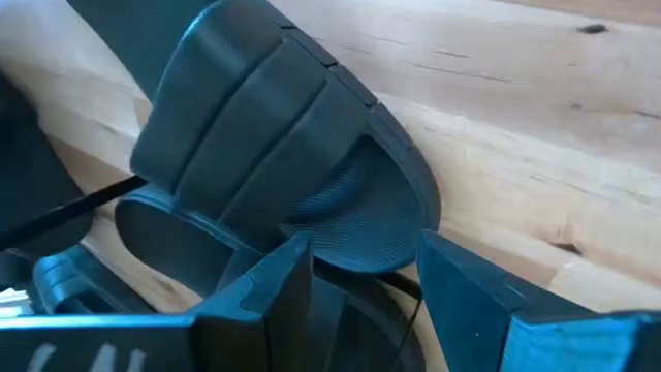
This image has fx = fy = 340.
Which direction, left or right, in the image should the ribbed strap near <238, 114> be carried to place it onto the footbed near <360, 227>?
right
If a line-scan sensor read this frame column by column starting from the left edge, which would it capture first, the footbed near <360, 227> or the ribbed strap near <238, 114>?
the ribbed strap
